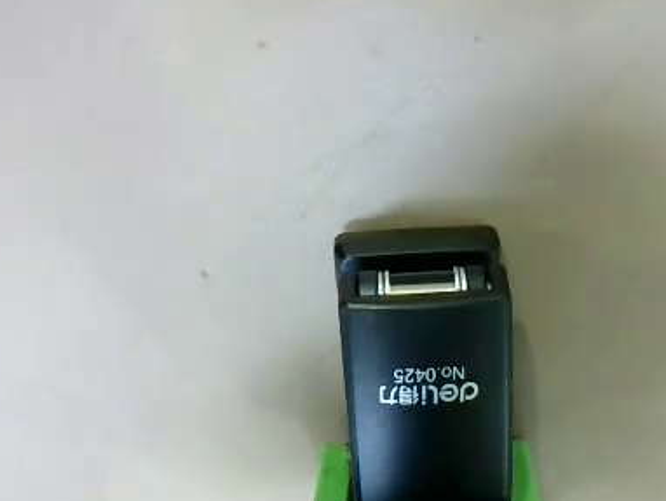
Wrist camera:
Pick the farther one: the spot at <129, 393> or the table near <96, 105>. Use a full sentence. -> Of the spot at <129, 393> and the table near <96, 105>, the more remote from the camera is the spot at <129, 393>.
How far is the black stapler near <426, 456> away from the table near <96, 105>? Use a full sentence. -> The straight-line distance between the black stapler near <426, 456> and the table near <96, 105> is 4.0 inches.
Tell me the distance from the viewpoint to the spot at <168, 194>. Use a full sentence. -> The distance from the camera to the spot at <168, 194> is 5.5 inches.
